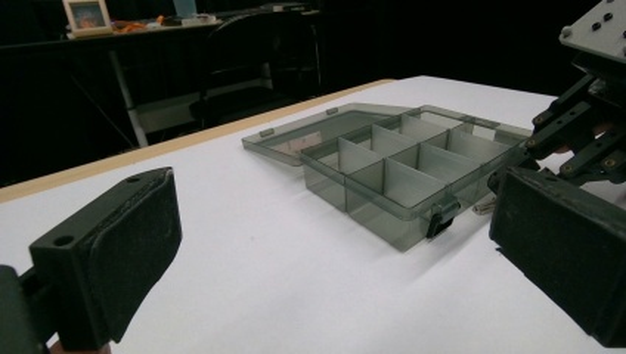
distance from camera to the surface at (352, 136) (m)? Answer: about 0.339 m
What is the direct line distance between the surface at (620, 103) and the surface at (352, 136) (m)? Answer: about 0.208 m
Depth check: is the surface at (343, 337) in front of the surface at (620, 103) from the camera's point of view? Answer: yes
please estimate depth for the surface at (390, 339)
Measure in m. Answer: about 0.177 m
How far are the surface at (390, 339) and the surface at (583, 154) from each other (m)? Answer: about 0.190 m
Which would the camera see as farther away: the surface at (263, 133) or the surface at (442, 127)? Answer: the surface at (263, 133)
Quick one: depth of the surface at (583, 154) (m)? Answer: about 0.225 m
